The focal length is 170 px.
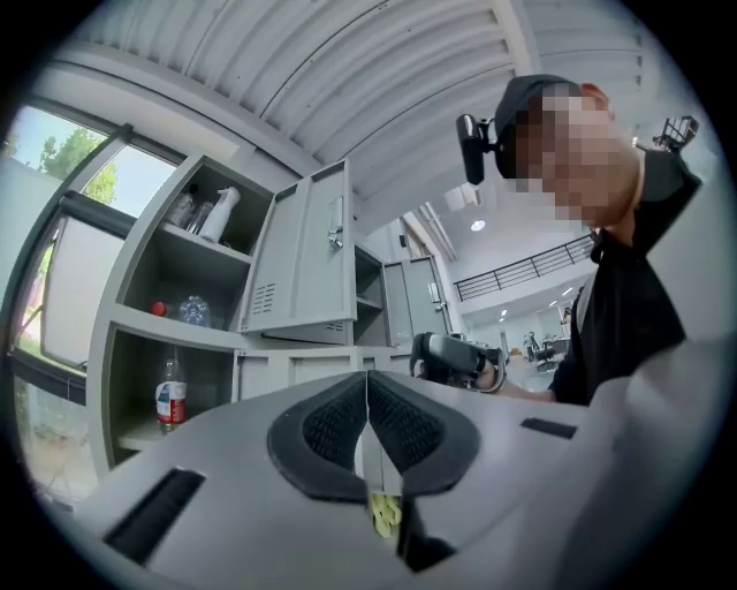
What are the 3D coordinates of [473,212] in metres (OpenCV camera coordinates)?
(3.298, -2.457, 4.626)

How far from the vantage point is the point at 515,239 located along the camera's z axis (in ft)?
15.894

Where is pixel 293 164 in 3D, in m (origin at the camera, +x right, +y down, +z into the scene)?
(-0.572, -0.984, 1.103)

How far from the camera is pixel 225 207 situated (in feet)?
1.202

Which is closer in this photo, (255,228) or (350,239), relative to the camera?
(350,239)

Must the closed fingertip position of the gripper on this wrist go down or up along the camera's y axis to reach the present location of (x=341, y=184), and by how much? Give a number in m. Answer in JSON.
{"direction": "up", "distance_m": 0.299}

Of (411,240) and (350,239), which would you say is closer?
(350,239)

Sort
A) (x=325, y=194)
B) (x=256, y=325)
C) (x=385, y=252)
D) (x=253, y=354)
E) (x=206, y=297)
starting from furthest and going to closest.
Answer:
(x=385, y=252) > (x=206, y=297) > (x=325, y=194) > (x=256, y=325) > (x=253, y=354)

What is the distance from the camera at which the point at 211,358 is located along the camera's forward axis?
0.406 meters

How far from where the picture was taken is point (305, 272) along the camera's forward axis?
1.011 feet

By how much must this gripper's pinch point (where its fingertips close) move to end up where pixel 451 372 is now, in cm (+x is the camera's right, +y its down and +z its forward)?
(9.8, 4.9, 8.4)

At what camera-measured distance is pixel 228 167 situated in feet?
1.107

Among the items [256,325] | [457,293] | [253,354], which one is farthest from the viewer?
[457,293]

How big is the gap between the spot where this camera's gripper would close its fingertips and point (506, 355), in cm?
21.9

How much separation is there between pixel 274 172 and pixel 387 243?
4.959 ft

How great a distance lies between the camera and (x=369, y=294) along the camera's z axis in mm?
943

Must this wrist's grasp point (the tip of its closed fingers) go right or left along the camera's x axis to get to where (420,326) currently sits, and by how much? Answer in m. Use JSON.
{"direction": "right", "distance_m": 0.229}

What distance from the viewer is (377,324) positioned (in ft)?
2.799

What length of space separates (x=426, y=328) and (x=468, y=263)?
637.1cm

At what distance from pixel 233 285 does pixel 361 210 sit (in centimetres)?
144.6

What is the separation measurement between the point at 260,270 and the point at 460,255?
7.119 metres

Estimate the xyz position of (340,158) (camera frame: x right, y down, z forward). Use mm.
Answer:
(-234, -1151, 1275)

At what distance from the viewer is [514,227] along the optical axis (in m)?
4.794

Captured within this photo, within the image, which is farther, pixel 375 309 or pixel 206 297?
pixel 375 309

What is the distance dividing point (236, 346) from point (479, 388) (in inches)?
16.35

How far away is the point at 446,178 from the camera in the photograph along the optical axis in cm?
122.4

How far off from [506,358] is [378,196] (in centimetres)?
177.0
